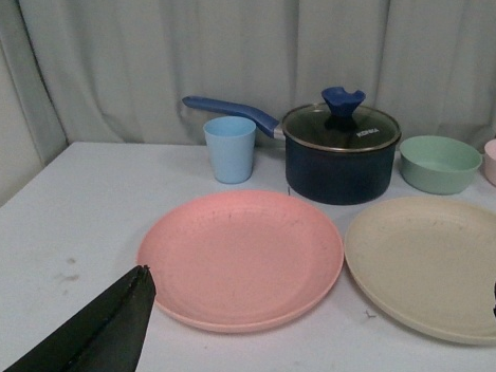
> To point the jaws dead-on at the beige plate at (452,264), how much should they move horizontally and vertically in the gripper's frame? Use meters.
right 0.190 and down 0.249
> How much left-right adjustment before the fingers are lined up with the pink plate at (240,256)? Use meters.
left 0.050
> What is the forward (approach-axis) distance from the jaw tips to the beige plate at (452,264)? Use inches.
11.3
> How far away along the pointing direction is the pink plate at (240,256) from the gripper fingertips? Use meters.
0.303
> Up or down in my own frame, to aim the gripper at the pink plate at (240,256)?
down
